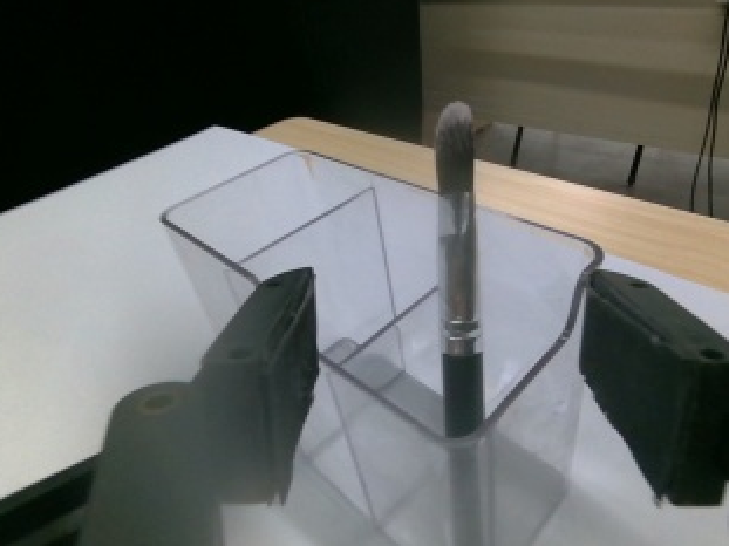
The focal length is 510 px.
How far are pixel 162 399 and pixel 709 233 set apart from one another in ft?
1.134

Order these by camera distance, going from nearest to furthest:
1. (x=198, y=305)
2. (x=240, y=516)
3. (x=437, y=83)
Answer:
1. (x=240, y=516)
2. (x=198, y=305)
3. (x=437, y=83)

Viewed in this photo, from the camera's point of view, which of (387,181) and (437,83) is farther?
(437,83)

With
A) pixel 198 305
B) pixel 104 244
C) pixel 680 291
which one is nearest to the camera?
pixel 680 291

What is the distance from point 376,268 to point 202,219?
6.4cm

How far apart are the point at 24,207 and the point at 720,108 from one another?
1.300m

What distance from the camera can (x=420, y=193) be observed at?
16.2 cm

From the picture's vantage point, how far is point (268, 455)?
2.91 inches

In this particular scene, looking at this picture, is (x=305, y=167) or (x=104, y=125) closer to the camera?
(x=305, y=167)

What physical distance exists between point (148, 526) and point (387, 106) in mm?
1251

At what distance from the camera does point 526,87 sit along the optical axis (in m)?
1.403

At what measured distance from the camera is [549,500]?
0.520 feet

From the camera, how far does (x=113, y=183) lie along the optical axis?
472 millimetres

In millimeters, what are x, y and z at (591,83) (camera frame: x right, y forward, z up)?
(586, 1261, 489)

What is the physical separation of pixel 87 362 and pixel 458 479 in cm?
23.6

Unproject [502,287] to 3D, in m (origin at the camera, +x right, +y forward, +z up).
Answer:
(0.042, 0.151, -0.004)

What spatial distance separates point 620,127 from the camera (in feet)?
4.166

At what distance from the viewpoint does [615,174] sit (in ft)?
5.484

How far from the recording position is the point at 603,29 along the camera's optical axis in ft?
3.843

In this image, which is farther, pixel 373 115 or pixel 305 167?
pixel 373 115

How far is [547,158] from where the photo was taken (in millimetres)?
1849

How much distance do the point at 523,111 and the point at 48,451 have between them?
146.8cm

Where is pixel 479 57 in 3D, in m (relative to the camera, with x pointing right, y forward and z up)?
(0.336, 1.454, 0.628)
